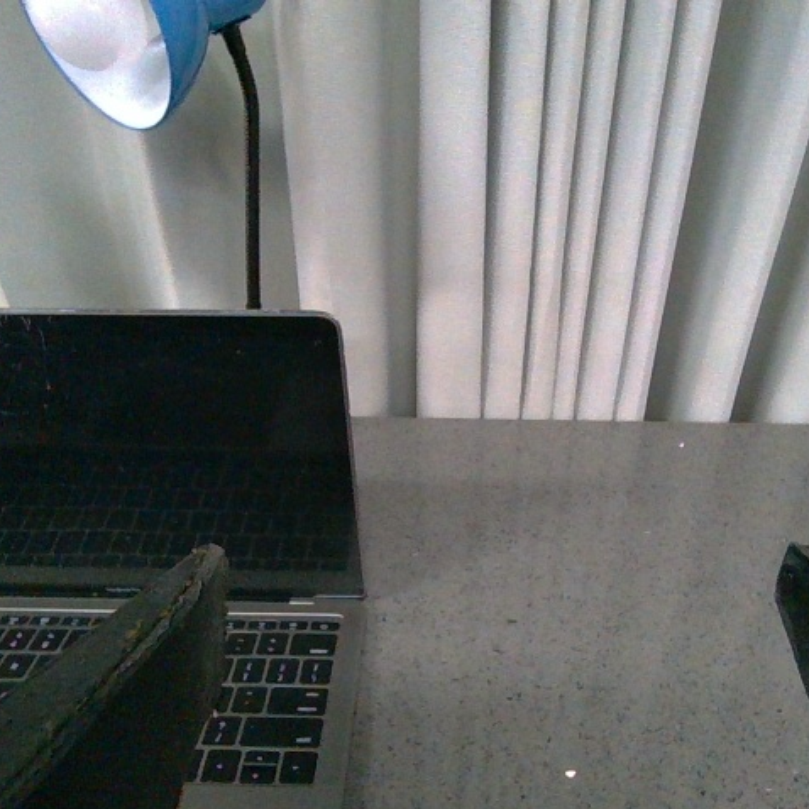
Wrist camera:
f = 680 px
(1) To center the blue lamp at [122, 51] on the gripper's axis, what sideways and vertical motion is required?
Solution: It's 0.178 m left and 0.059 m up in the gripper's frame.
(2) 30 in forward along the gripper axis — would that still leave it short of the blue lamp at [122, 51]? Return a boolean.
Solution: False
